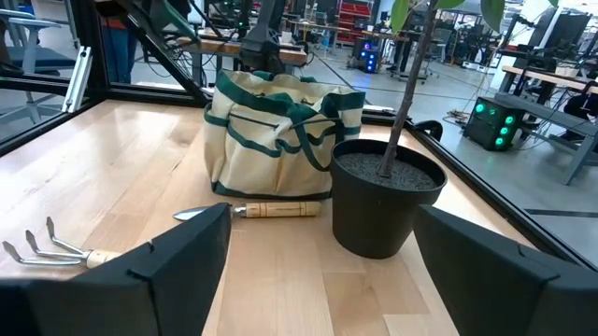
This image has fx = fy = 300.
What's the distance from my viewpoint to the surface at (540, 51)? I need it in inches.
Roughly 123.8 in.
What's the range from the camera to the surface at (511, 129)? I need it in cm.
297.1 cm or so.
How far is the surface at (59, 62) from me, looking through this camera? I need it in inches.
Its depth is about 79.8 in.
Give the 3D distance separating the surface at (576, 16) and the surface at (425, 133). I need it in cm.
384.2 cm
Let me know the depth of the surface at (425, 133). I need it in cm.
It's about 68.2 cm away.
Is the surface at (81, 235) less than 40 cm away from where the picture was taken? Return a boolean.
True
